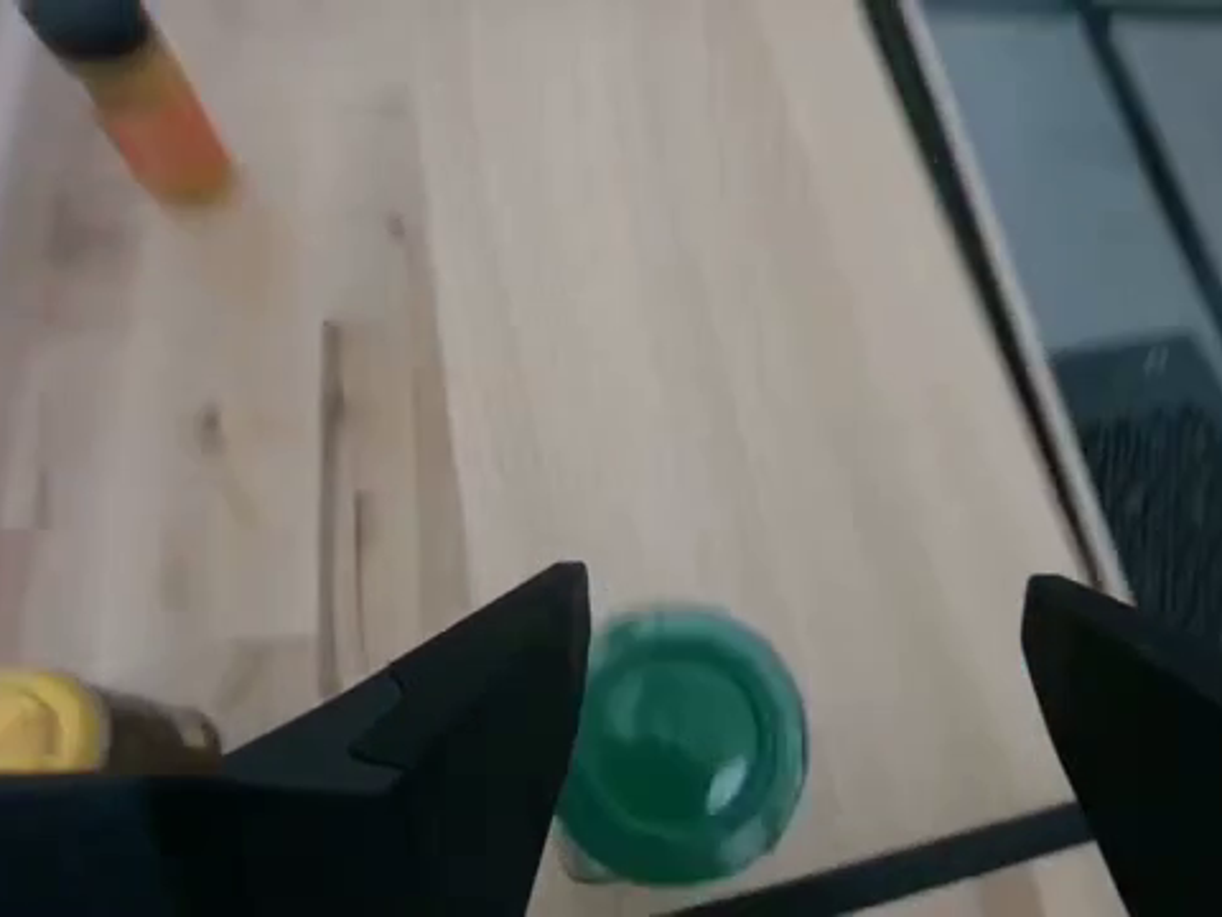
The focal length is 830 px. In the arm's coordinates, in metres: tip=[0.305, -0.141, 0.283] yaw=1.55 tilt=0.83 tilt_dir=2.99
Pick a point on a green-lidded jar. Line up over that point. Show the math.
Green-lidded jar: pixel (683, 788)
Going straight down, the gripper lands at: (766, 665)
Error right in the picture ≈ -0.014 m
Error up in the picture ≈ -0.019 m
Picture right, in the arm's axes = (cos(yaw), sin(yaw)) = (cos(1.55), sin(1.55)) = (0.021, 1.000)
Picture up, in the arm's axes = (-sin(yaw), cos(yaw)) = (-1.000, 0.021)
Move = error right × picture right + error up × picture up = -0.014 × (0.021, 1.000) + (-0.019) × (-1.000, 0.021) = (0.019, -0.014) m
Goal = tip + move = (0.305, -0.141) + (0.019, -0.014) = (0.324, -0.155) m
Length of the move = √(0.019² + (-0.014)²) = 0.024 m
Lined up to begin with (within 0.02 m)? 0.024 ≥ 0.02, so no
